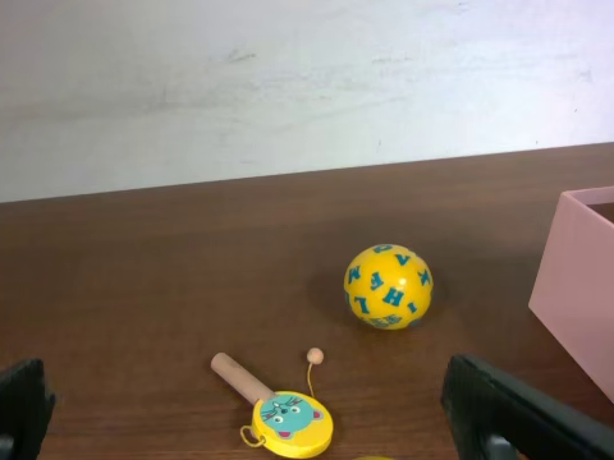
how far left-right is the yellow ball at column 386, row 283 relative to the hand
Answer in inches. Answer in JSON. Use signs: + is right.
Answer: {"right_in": 3.9}
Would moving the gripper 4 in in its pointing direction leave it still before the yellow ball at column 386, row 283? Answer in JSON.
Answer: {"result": true}
